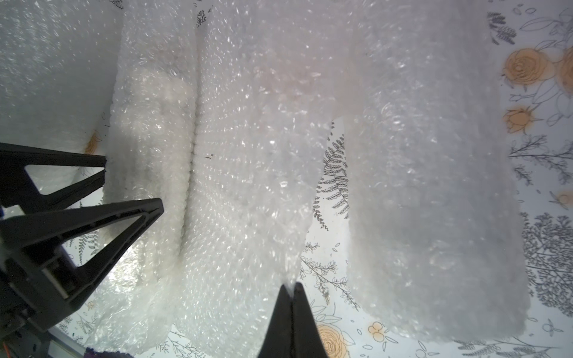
camera to the spot at pixel (x=202, y=285) distance pls
Answer in centimeters.
19.7 centimetres.
What's the depth of the spot at pixel (x=193, y=54) in this frame in centimeters?
19.9 centimetres.
What is the Euclidean distance between the spot at pixel (x=506, y=154) and the spot at pixel (x=126, y=137) in centimeters?
31.3 centimetres.
which one is more distant the spot at pixel (x=152, y=85) or the spot at pixel (x=62, y=233)
The spot at pixel (x=152, y=85).
